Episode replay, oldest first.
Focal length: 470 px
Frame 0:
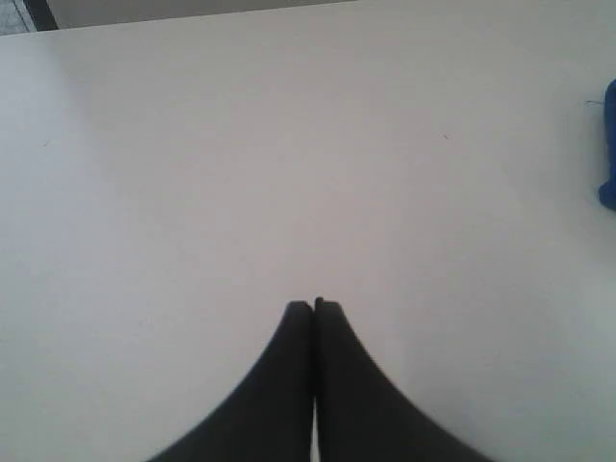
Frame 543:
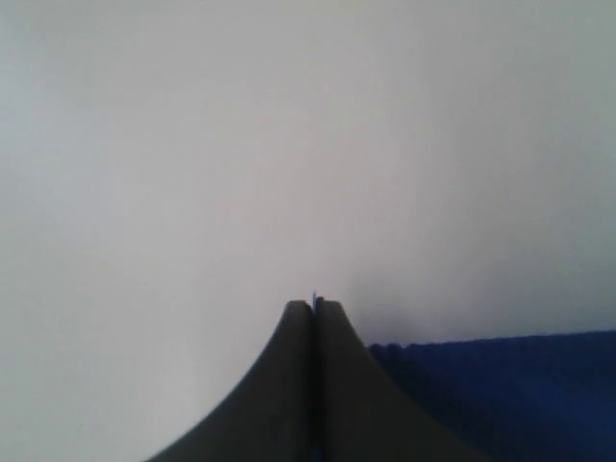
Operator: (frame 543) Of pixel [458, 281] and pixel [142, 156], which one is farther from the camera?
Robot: pixel [142, 156]
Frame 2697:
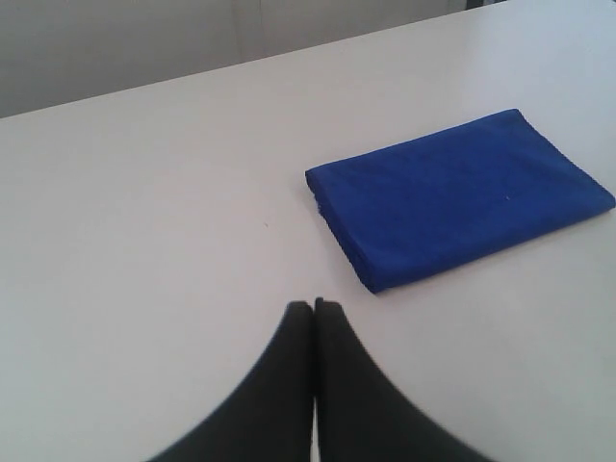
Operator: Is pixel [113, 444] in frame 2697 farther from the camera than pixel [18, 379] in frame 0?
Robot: yes
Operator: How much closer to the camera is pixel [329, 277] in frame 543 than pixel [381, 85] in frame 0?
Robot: 300 mm
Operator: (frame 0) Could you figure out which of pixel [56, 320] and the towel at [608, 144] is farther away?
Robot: the towel at [608, 144]
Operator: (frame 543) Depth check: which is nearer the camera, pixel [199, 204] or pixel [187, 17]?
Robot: pixel [199, 204]
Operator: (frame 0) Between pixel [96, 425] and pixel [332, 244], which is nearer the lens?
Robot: pixel [96, 425]
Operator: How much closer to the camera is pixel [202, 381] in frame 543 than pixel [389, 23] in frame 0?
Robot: 426 mm
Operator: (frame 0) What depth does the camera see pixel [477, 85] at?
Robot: roughly 459 mm
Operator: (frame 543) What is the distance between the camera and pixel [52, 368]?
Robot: roughly 171 mm
